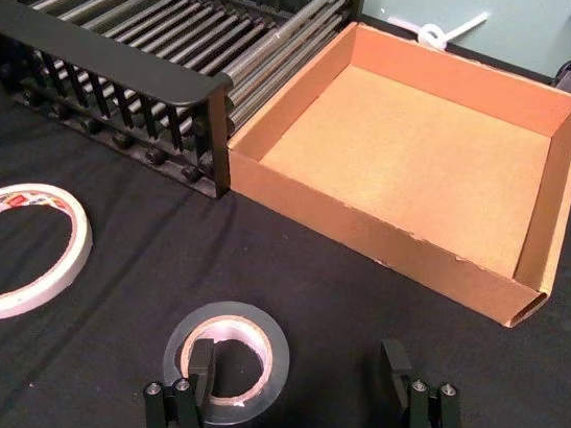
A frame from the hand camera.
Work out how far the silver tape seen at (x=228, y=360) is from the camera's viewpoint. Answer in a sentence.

From where the picture was taken, the silver tape seen at (x=228, y=360) is about 0.215 m away.

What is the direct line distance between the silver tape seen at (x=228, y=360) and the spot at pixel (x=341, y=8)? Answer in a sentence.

Measured in 3D, the distance from the silver tape seen at (x=228, y=360) to the spot at pixel (x=341, y=8) is 0.308 m.

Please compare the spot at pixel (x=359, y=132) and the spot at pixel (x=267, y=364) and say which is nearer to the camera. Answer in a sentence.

Measured from the camera, the closer of the spot at pixel (x=359, y=132) and the spot at pixel (x=267, y=364) is the spot at pixel (x=267, y=364).

